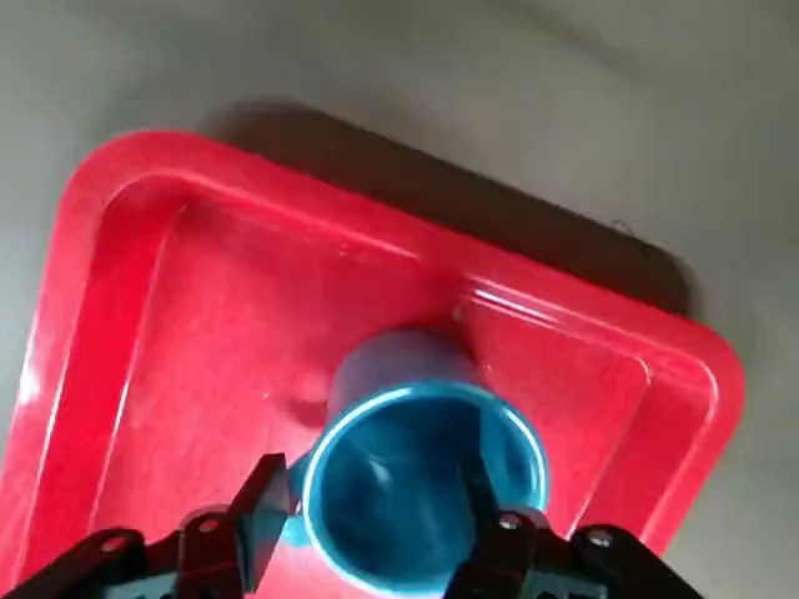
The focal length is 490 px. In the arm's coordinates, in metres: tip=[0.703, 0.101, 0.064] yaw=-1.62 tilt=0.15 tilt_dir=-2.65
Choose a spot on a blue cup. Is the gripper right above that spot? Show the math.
Blue cup: at (387, 514)
Spot straight below the gripper: (372, 408)
Error right in the image ≈ 0.004 m
Error up in the image ≈ -0.028 m
Image right, in the arm's axes = (cos(yaw), sin(yaw)) = (cos(-1.62), sin(-1.62)) = (-0.049, -0.999)
Image up, in the arm's axes = (-sin(yaw), cos(yaw)) = (0.999, -0.049)
Move = error right × image right + error up × image up = 0.004 × (-0.049, -0.999) + (-0.028) × (0.999, -0.049) = (-0.028, -0.003) m
New position = tip + move = (0.703, 0.101) + (-0.028, -0.003) = (0.675, 0.098) m
Length of the move = √((-0.028)² + (-0.003)²) = 0.028 m
Lined up (within 0.02 m)? 0.028 ≥ 0.02, so no
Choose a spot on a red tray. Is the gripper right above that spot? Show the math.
Red tray: at (215, 277)
Spot straight below the gripper: (372, 408)
Error right in the image ≈ -0.061 m
Error up in the image ≈ 0.054 m
Image right, in the arm's axes = (cos(yaw), sin(yaw)) = (cos(-1.62), sin(-1.62)) = (-0.049, -0.999)
Image up, in the arm's axes = (-sin(yaw), cos(yaw)) = (0.999, -0.049)
Move = error right × image right + error up × image up = -0.061 × (-0.049, -0.999) + 0.054 × (0.999, -0.049) = (0.057, 0.058) m
New position = tip + move = (0.703, 0.101) + (0.057, 0.058) = (0.760, 0.159) m
Length of the move = √(0.057² + 0.058²) = 0.081 m
Lined up (within 0.02 m)? 0.081 ≥ 0.02, so no
